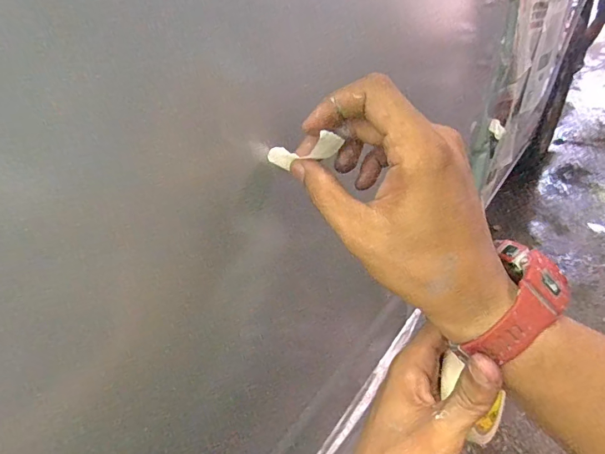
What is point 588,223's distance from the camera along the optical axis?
5.264 ft

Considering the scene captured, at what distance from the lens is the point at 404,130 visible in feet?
0.721

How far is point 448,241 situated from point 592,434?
13.7 cm

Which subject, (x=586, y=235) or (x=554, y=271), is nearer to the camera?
(x=554, y=271)

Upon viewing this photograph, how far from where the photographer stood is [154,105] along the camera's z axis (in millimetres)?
1766

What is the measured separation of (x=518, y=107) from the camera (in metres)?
1.035

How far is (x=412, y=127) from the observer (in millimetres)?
220

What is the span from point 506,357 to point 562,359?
0.102ft

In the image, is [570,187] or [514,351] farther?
[570,187]

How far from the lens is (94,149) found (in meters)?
1.510

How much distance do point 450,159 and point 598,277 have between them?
1.455 meters

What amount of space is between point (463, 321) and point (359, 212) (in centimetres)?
8.3

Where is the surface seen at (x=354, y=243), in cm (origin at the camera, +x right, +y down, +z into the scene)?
(2.9, 0.9, 24.6)

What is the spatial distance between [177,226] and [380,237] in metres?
1.083

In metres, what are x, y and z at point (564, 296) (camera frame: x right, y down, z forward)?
(0.152, 0.040, 0.252)

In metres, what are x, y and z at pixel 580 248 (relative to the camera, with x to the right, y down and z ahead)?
(0.951, 0.073, 1.483)

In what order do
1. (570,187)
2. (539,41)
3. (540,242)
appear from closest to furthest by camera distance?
1. (539,41)
2. (540,242)
3. (570,187)

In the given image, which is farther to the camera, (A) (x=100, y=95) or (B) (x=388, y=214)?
(A) (x=100, y=95)

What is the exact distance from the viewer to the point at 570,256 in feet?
4.794

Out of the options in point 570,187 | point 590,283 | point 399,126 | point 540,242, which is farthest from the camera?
point 570,187

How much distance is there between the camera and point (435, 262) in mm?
229

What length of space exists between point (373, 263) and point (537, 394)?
0.119 meters

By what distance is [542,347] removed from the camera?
0.239m
